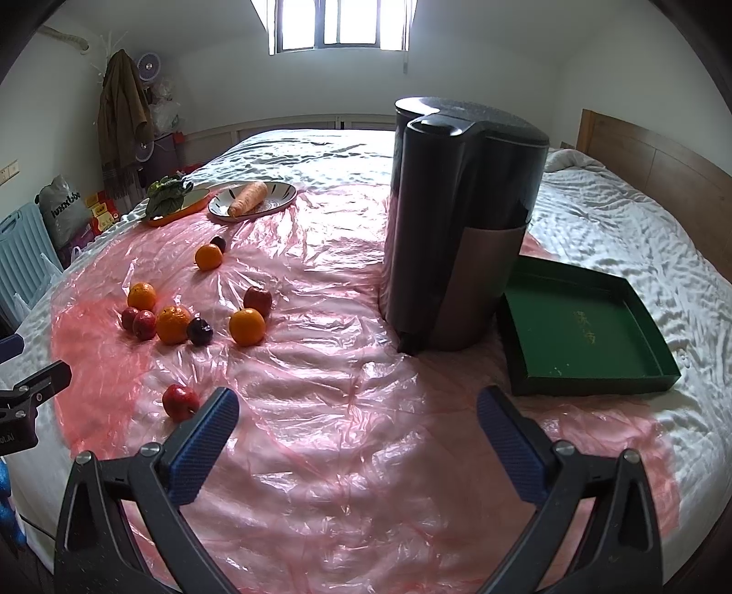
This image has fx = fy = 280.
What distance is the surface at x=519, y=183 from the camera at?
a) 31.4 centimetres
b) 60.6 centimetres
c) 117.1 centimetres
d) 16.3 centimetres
d)
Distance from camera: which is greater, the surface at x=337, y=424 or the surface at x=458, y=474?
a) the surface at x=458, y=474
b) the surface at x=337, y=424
b)
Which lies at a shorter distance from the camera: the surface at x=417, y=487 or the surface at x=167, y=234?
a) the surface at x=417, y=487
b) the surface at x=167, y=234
a)
